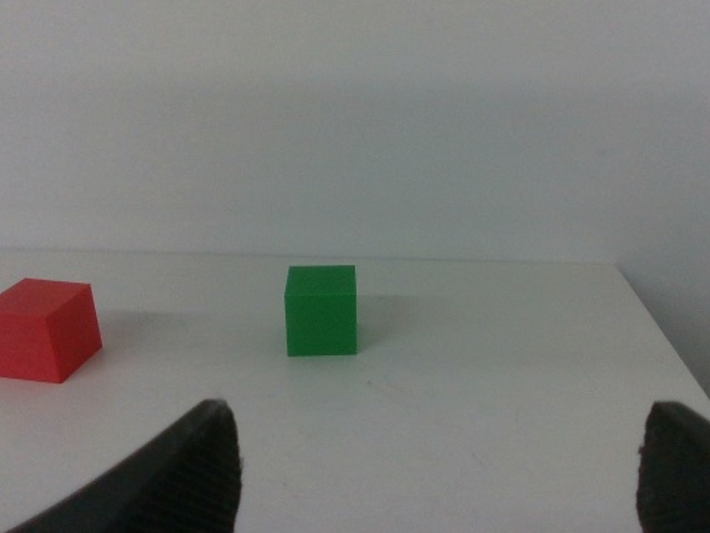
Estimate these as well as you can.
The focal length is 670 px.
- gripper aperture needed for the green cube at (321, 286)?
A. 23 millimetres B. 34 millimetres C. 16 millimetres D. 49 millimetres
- D. 49 millimetres
